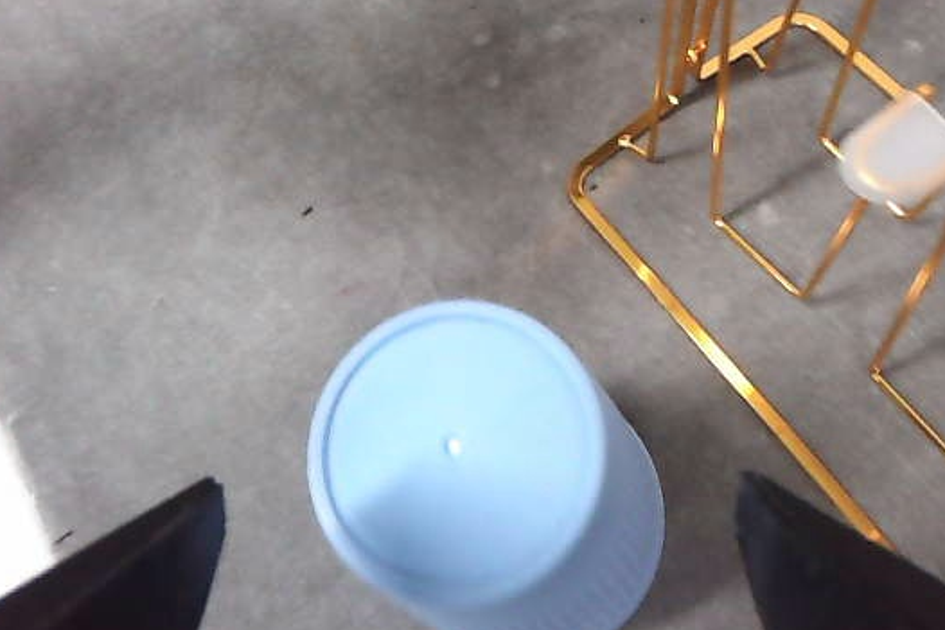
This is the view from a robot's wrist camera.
the blue ribbed cup seen at (487, 490) range from camera (cm) = 16
